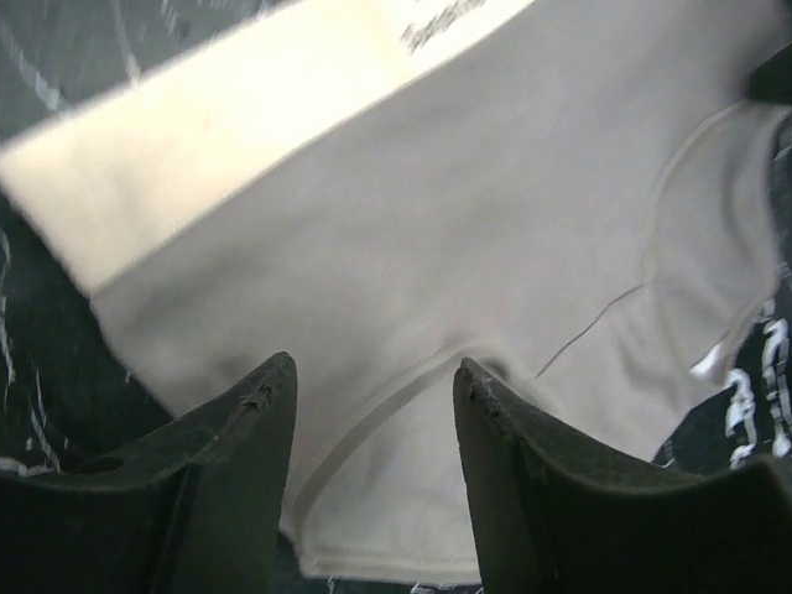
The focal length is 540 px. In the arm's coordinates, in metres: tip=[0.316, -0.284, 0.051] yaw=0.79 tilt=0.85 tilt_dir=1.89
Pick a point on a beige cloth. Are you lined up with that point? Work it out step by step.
Beige cloth: at (331, 203)
Spot straight below the gripper: (331, 344)
Gap right in the image ≈ 0.000 m
Gap up in the image ≈ 0.046 m
Image right, in the arm's axes = (cos(yaw), sin(yaw)) = (cos(0.79), sin(0.79)) = (0.704, 0.710)
Image up, in the arm's axes = (-sin(yaw), cos(yaw)) = (-0.710, 0.704)
Move = gap right × image right + gap up × image up = 0.000 × (0.704, 0.710) + 0.046 × (-0.710, 0.704) = (-0.033, 0.032) m
Goal = tip + move = (0.316, -0.284) + (-0.033, 0.032) = (0.283, -0.252) m
Distance to move = √((-0.033)² + 0.032²) = 0.046 m
Lined up (within 0.02 m)? 0.046 ≥ 0.02, so no
